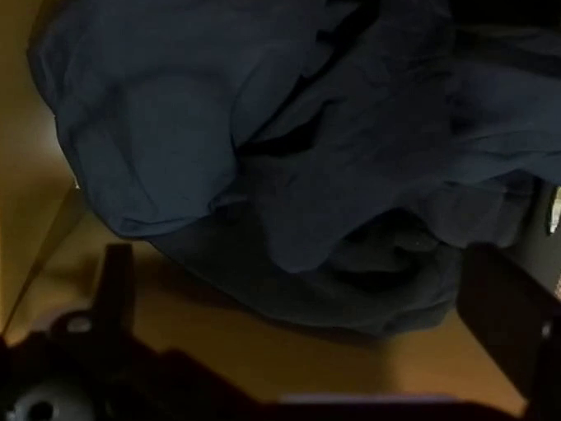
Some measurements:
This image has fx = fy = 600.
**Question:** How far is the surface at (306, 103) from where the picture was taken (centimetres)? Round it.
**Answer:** 48cm.

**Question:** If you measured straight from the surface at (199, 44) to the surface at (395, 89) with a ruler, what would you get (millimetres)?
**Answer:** 155mm.

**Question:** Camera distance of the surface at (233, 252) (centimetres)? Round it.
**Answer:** 60cm.

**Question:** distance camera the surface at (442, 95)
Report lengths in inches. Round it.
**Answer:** 19in.

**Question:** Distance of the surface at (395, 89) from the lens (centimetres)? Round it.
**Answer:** 48cm.

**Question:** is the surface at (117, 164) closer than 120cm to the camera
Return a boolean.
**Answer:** True

